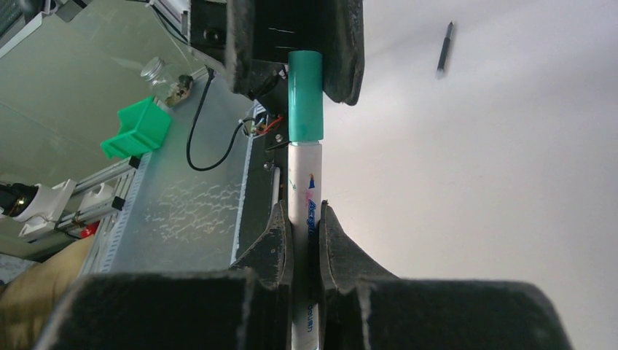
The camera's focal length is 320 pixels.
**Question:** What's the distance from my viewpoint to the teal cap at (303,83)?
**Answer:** 10.5 centimeters

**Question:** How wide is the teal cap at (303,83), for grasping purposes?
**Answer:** 1.1 centimeters

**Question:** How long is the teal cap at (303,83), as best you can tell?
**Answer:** 3.0 centimeters

